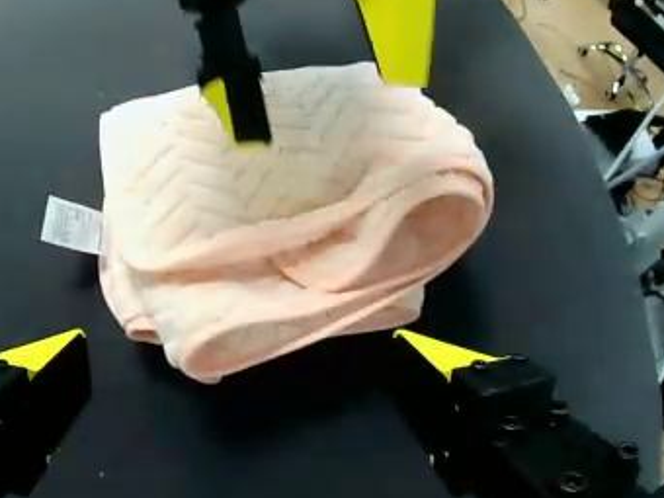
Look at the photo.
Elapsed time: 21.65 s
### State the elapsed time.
The elapsed time is 21.65 s.

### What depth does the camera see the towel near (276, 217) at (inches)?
7.6 inches.

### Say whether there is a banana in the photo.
No, there isn't.

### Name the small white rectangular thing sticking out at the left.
A fabric tag.

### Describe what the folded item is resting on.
The folded item is resting on a dark table.

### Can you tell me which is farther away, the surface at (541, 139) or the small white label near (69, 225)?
The surface at (541, 139).

